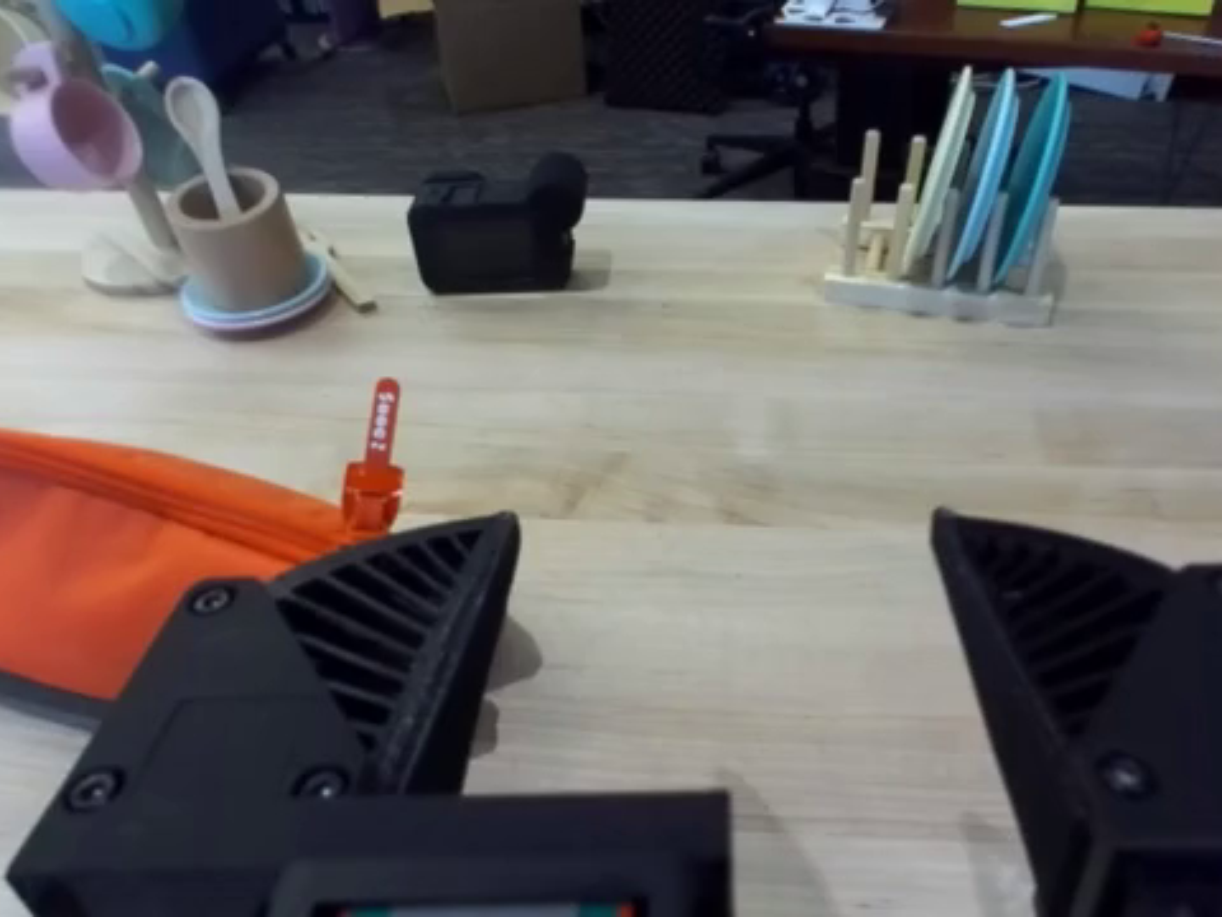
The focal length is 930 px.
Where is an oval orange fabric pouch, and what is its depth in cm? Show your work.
Pixel: (54, 533)
Endpoints: (87, 699), (123, 447)
Apparent size = √((123 - 87)² + (699 - 447)²) = 255 px
Actual size ≈ 8.3 cm
Distance = focal length · actual size / apparent size = 930 · 8.3 / 255 = 30.3 cm
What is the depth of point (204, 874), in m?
0.096
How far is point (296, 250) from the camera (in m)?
0.527
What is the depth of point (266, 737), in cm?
11.4
